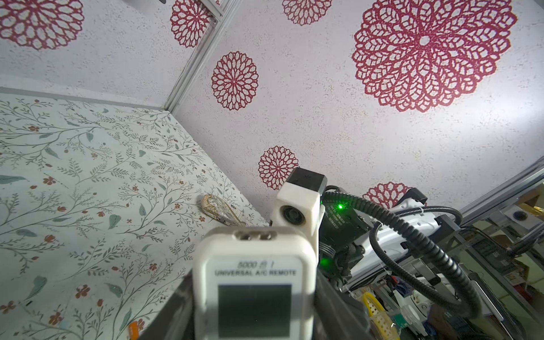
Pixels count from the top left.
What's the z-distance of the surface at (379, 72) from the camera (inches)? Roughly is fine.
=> approximately 24 inches
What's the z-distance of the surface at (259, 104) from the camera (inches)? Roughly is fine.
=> approximately 30 inches
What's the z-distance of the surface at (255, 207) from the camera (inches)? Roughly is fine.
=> approximately 33 inches
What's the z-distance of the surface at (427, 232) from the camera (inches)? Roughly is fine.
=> approximately 13 inches
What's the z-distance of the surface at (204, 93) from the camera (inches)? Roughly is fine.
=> approximately 32 inches
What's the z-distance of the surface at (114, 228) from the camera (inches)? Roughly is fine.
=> approximately 14 inches
